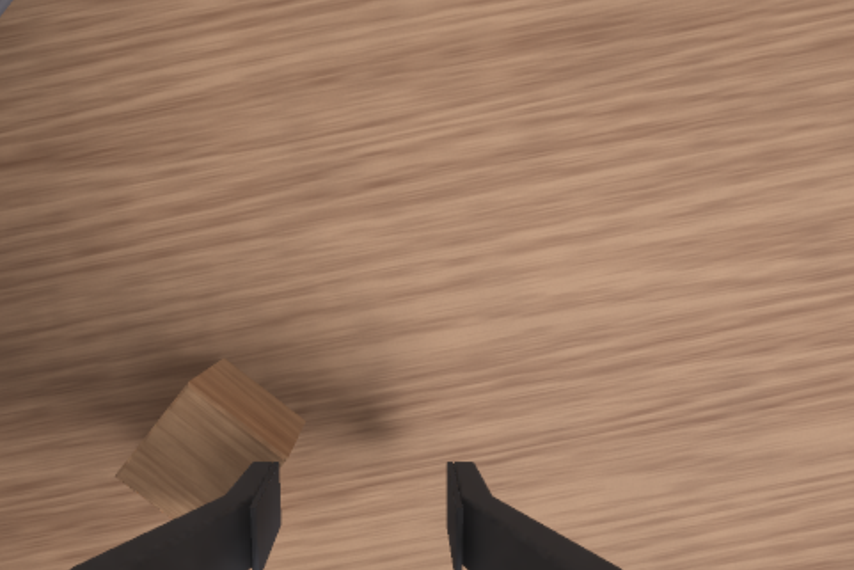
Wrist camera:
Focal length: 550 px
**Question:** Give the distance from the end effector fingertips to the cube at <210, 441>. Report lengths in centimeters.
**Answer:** That's about 4.4 cm.

